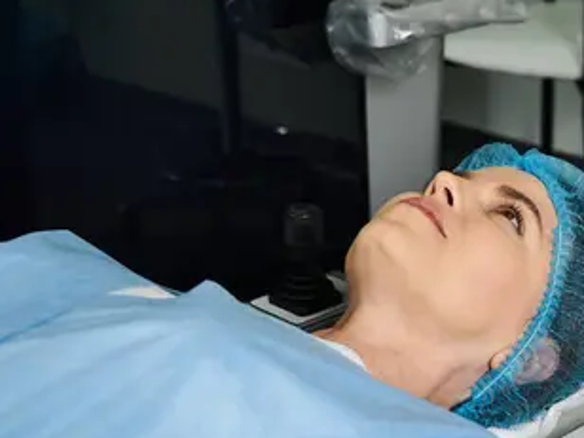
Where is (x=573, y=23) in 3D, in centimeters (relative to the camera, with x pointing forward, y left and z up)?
(286, -59, 41)

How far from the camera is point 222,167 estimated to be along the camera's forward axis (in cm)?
170

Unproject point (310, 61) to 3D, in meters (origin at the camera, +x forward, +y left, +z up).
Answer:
(1.71, -0.02, 0.20)

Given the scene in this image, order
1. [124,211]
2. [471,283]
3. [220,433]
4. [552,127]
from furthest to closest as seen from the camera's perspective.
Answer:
[552,127]
[124,211]
[471,283]
[220,433]

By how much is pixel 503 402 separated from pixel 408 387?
0.34 feet

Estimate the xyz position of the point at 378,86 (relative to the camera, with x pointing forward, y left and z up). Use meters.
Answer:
(1.76, -0.11, 0.17)

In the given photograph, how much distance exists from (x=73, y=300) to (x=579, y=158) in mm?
2257

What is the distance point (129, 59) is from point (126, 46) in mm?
16

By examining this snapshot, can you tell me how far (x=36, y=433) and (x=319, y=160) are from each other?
2.41 feet

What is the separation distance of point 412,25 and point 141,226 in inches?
16.0

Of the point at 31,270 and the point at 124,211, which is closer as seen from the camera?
the point at 31,270

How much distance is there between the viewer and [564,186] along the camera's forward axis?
149cm

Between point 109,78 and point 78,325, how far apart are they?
1.42 feet

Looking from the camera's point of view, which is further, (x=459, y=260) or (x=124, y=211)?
(x=124, y=211)

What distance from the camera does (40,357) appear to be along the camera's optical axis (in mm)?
1183

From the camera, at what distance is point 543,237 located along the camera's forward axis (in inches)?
56.0

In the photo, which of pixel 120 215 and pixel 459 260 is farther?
pixel 120 215

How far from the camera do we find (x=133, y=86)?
160 cm

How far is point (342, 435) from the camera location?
3.42ft

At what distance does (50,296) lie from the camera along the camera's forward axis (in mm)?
1353

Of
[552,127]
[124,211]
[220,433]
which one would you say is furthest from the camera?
[552,127]

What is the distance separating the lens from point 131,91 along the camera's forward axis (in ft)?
5.25

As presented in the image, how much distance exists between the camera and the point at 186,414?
1081mm
